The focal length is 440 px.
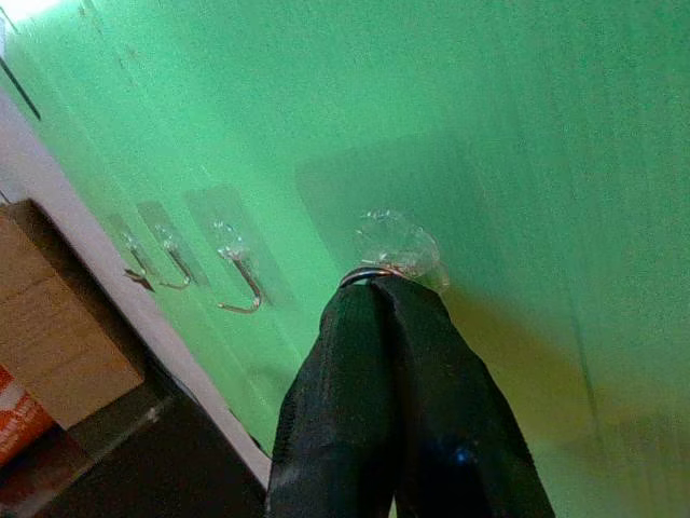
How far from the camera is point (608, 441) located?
93 millimetres

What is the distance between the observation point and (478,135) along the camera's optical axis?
6.9 centimetres

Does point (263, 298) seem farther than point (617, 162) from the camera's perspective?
Yes

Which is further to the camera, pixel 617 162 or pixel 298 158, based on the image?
pixel 298 158

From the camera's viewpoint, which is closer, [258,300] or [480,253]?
[480,253]

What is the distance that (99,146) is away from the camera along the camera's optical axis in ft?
0.787

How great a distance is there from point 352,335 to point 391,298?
0.020 m

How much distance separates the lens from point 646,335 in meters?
0.071

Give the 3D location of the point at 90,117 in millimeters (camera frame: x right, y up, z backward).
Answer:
(-130, 69, -221)

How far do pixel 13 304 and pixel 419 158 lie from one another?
870mm

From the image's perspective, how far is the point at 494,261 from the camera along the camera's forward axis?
0.082 m

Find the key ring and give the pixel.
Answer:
[367, 276]

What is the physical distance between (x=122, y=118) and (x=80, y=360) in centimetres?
75.0

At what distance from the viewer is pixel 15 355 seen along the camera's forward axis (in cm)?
74.5

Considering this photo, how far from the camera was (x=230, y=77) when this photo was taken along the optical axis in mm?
107

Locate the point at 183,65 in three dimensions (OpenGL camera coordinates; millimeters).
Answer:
(-45, 52, -121)

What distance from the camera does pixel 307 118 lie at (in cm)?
9.5
